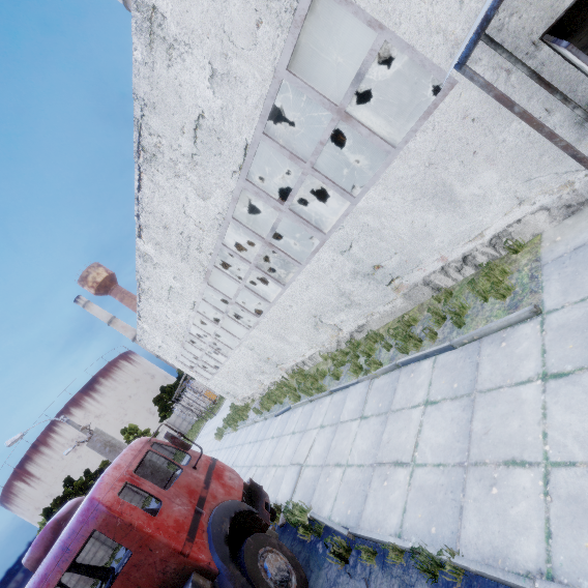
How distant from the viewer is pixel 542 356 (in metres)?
4.18

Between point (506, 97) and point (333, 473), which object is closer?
point (506, 97)

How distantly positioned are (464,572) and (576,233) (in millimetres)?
4645

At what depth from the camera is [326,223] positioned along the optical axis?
2025 cm

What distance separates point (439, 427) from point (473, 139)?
4.36 m

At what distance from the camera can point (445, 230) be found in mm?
6247

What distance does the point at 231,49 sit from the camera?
5.43 m

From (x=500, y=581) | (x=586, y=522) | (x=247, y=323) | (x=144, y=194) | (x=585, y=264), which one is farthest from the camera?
(x=247, y=323)

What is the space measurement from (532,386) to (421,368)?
2360 mm

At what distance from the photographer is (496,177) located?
519cm

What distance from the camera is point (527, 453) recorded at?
12.0 ft

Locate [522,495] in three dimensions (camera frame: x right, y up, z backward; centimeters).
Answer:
(232, -204, -347)

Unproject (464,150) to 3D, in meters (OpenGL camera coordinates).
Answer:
(2.65, 2.24, -5.10)

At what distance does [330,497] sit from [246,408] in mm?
14214

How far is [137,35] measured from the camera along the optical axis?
5956 millimetres

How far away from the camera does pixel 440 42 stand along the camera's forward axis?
4.25 metres

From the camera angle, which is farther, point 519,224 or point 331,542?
point 519,224

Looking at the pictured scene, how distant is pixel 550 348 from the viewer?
13.6 feet

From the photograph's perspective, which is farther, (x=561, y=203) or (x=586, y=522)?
(x=561, y=203)

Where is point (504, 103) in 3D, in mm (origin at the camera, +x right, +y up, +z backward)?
(2072, 1885, -3205)

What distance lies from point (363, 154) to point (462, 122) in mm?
8354

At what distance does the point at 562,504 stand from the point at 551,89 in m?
4.62

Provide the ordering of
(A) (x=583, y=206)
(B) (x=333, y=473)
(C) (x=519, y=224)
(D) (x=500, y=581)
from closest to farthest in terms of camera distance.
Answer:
(D) (x=500, y=581) → (A) (x=583, y=206) → (C) (x=519, y=224) → (B) (x=333, y=473)
